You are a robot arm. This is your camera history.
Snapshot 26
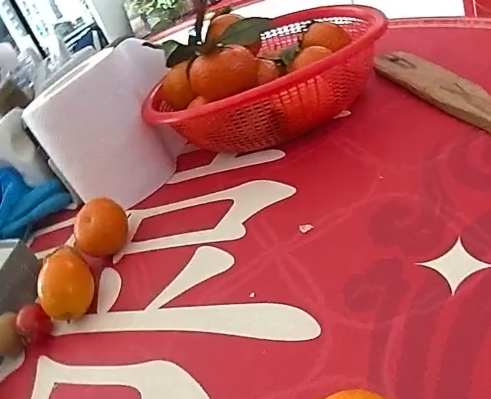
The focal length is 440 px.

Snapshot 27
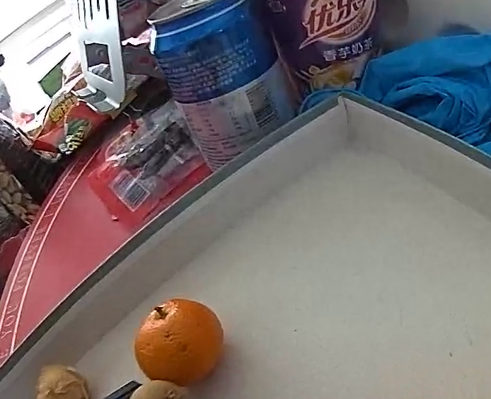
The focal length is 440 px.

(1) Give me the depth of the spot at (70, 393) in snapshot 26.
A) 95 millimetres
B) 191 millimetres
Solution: B
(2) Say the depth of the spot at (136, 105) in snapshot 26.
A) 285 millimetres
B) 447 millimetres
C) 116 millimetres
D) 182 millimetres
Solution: A
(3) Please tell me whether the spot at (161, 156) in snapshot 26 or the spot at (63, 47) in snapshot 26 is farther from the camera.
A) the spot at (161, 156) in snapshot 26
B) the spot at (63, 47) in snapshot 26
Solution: B
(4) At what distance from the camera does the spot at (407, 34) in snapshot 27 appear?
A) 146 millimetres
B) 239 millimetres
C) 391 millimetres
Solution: B
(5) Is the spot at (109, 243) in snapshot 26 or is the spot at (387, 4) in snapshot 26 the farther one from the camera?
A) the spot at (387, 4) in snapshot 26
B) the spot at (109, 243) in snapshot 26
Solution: A
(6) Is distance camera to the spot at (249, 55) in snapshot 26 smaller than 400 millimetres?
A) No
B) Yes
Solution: B
